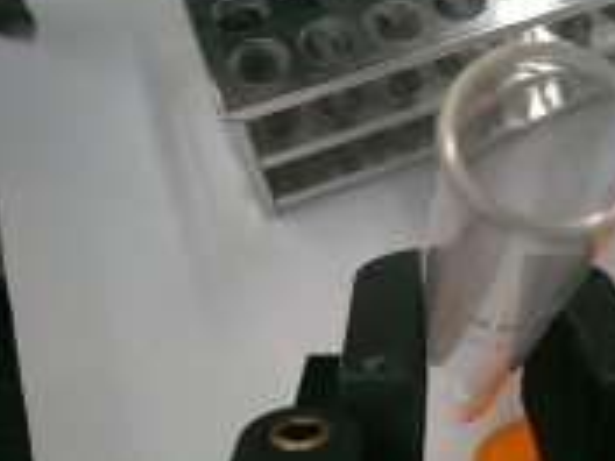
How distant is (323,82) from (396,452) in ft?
0.610

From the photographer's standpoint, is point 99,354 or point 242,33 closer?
point 242,33

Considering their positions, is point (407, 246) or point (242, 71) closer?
point (242, 71)

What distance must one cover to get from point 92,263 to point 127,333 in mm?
34

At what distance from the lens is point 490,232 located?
62mm

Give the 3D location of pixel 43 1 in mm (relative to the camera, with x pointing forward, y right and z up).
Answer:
(380, -123, 108)

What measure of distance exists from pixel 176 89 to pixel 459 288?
288 millimetres

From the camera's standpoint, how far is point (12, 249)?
0.320 meters

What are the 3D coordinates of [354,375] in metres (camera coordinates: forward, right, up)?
(0.074, 0.005, -0.014)

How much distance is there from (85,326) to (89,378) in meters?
0.021

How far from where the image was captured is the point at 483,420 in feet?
0.854

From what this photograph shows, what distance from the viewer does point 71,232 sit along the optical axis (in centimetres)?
32.0

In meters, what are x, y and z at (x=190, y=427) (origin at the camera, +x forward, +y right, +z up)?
(0.276, -0.041, -0.071)

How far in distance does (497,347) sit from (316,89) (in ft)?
0.563

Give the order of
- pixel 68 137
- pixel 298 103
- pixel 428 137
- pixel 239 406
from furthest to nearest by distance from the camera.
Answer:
1. pixel 68 137
2. pixel 428 137
3. pixel 239 406
4. pixel 298 103

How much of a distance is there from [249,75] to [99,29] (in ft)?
0.459

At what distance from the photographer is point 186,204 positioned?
0.319m

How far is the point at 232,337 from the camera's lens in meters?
0.290

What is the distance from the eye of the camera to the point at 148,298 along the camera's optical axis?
302 mm

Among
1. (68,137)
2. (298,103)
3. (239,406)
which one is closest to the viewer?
(298,103)

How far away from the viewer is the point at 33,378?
0.293 m

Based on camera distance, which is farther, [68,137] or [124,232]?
[68,137]

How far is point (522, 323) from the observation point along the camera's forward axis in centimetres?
7.8
